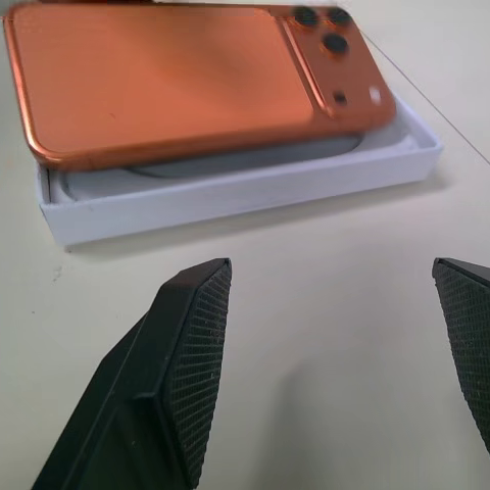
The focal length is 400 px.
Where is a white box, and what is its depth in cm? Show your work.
Location: (243, 190)
Edge pixels: (39, 206), (433, 133)
Size in the image = sqrt((433 - 39)^2 + (206 - 133)^2) = 401 px
Real size ≈ 19.0 cm
Depth = focal length * real size / size in the image = 400 * 19.0 / 401 = 19.0 cm
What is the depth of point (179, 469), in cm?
6.4
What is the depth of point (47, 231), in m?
0.161
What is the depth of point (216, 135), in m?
0.165
